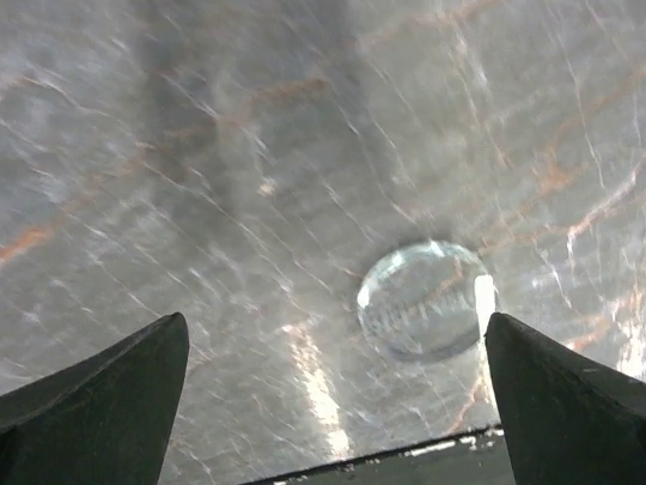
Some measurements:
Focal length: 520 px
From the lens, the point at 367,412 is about 250 mm away.
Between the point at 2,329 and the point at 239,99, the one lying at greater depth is the point at 2,329.
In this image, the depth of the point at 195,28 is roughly 157 mm.
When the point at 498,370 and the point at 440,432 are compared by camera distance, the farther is the point at 440,432.
